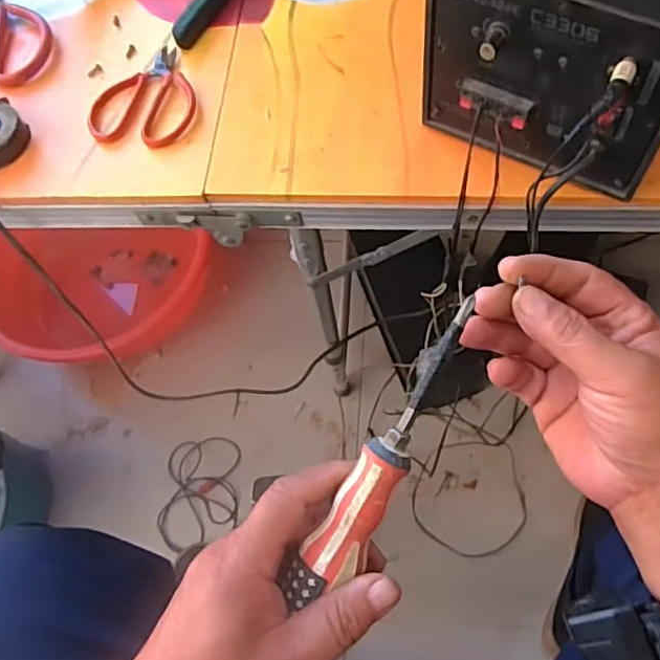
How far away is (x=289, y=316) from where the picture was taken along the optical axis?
1007 mm

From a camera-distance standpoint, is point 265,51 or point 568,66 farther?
point 265,51

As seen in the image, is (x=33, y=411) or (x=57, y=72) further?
(x=33, y=411)

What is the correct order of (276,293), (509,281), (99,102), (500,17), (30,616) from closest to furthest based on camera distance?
(509,281), (500,17), (30,616), (99,102), (276,293)

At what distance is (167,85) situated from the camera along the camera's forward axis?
0.497 metres

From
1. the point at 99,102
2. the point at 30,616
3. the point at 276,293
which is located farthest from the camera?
the point at 276,293

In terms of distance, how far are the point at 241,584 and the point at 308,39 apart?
43.2 cm

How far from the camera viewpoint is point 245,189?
450 mm

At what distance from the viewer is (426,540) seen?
2.764ft

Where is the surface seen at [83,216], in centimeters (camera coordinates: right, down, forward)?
(-19.7, -9.2, 50.5)

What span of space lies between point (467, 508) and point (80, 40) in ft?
2.389

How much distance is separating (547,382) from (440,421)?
23.13 inches

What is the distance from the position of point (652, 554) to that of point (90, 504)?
2.785 ft

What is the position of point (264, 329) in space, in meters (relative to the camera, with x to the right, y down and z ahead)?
(-0.106, -0.001, 1.015)

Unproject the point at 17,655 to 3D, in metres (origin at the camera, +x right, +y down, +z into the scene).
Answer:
(-0.210, 0.221, 0.429)

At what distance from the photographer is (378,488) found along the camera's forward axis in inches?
11.02

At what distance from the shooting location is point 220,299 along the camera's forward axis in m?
1.037

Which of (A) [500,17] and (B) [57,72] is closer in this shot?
(A) [500,17]

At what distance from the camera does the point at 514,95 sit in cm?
38.0

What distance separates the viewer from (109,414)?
0.994 m

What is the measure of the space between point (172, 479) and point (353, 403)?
0.964 ft

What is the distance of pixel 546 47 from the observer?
0.343 metres

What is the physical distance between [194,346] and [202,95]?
0.587 metres
